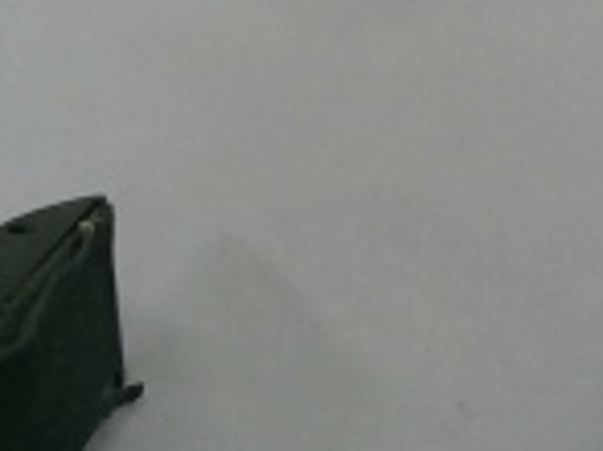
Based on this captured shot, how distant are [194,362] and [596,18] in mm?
75

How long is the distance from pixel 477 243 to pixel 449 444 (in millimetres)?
26

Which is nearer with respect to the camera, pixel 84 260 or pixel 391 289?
pixel 84 260

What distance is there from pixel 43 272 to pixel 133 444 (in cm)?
3.4

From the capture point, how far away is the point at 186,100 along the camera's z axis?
125mm

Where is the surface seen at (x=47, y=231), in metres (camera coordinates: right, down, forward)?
(-0.023, 0.001, 0.084)

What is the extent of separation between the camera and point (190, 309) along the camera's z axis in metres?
0.111

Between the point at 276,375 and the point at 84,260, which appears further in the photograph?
the point at 276,375

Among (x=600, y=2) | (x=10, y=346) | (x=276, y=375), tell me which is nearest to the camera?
(x=10, y=346)

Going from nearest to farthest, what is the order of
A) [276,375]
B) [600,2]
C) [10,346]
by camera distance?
1. [10,346]
2. [276,375]
3. [600,2]

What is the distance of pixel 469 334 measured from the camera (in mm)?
107

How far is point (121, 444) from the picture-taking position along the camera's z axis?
0.341 feet

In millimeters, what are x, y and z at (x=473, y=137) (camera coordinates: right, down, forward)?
(23, -12, 119)

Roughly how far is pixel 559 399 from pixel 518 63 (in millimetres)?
49

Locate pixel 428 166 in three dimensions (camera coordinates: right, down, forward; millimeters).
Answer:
(17, -8, 117)

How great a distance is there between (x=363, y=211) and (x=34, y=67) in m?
0.052

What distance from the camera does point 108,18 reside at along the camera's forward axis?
133 mm

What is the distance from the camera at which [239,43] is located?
129 mm

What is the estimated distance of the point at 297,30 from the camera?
0.425 feet

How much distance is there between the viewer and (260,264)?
4.44 inches

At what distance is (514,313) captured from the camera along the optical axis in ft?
0.352

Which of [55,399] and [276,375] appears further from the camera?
[276,375]
